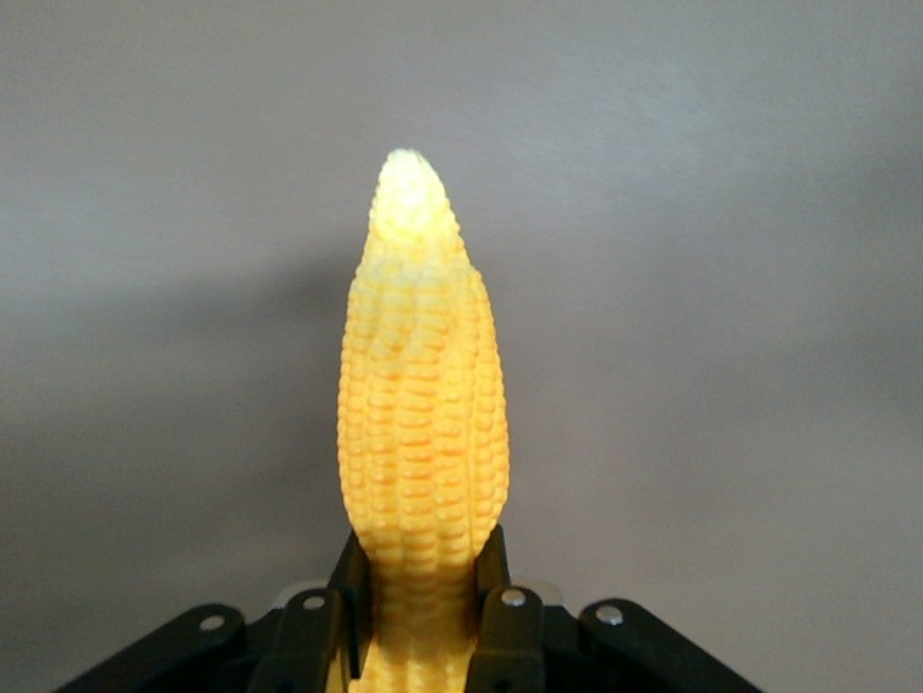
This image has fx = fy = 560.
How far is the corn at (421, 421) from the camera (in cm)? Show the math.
Physical size ≈ 4.1 cm
Opposite edges: (338, 421), (505, 421)
Size in pixels = 505 - 338 = 167 px
Depth = focal length × physical size / size in pixels = 560 × 4.1 / 167 = 13.7 cm
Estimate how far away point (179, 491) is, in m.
0.31
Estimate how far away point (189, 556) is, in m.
0.32
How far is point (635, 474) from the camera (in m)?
0.31
